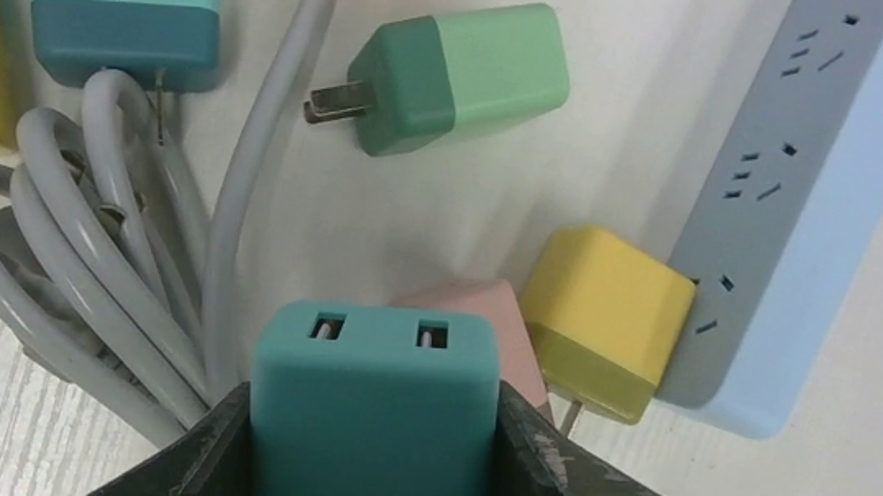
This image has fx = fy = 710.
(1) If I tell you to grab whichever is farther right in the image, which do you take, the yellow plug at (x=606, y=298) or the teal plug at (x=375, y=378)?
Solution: the yellow plug
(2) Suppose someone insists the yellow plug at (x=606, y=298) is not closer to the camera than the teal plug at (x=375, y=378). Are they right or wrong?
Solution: right
